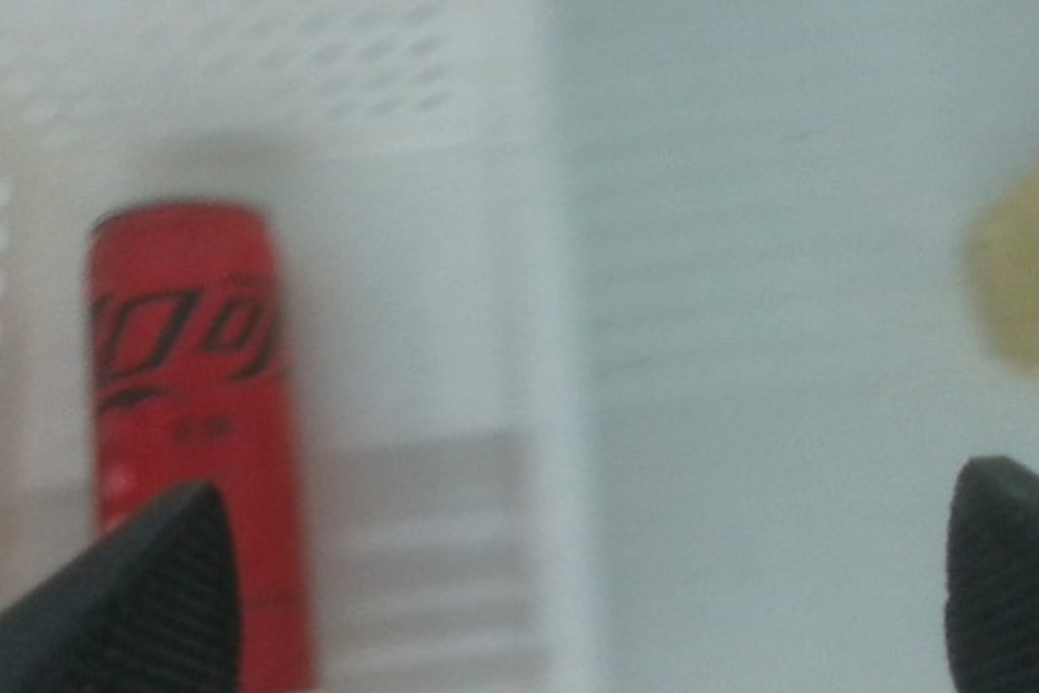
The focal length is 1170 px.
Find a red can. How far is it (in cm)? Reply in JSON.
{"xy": [194, 428], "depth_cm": 30.3}
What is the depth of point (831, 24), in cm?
42.7
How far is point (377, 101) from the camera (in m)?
0.371
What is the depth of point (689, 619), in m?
0.353
